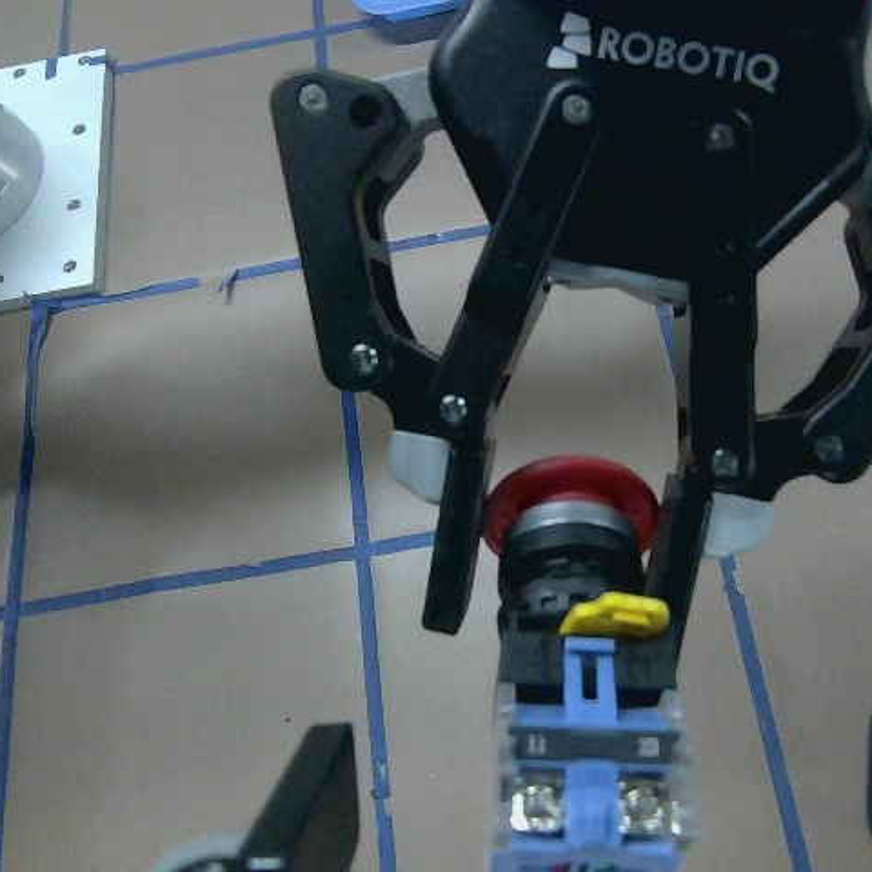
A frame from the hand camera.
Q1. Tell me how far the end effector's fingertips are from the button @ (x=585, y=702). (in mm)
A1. Around 21 mm.

